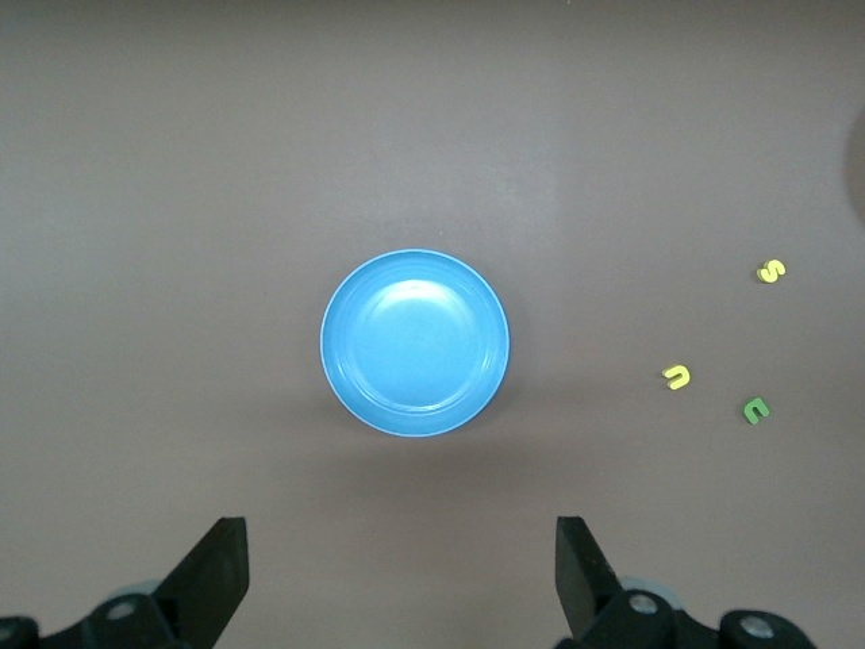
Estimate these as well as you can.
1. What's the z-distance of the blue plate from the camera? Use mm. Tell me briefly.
567 mm from the camera.
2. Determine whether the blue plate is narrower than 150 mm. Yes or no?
No
